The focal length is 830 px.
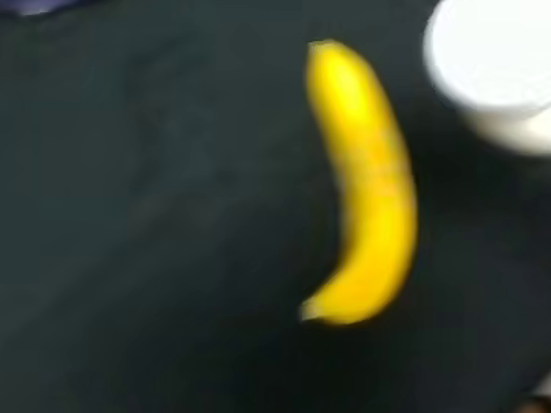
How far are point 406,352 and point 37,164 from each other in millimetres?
231

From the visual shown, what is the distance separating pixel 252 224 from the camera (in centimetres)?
45.6

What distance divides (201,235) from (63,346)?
0.09 metres

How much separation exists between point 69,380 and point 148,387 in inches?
1.57

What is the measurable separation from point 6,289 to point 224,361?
0.12 meters

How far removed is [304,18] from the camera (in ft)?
1.61

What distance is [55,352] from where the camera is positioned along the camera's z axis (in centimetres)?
41.3

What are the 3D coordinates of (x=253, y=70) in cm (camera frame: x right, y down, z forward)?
(-1.2, -7.8, 47.2)

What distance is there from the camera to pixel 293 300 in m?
0.46

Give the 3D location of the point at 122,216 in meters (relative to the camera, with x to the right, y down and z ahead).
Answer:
(-0.082, 0.006, 0.438)

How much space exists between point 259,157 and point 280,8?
92 mm

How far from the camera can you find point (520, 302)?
520mm

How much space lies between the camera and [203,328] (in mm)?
437

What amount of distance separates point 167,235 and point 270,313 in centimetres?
7.0

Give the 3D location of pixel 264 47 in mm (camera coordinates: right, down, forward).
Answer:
(-6, -92, 477)

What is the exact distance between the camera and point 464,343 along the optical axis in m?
0.50

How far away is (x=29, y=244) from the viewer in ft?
1.38

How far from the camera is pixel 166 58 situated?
0.45 meters
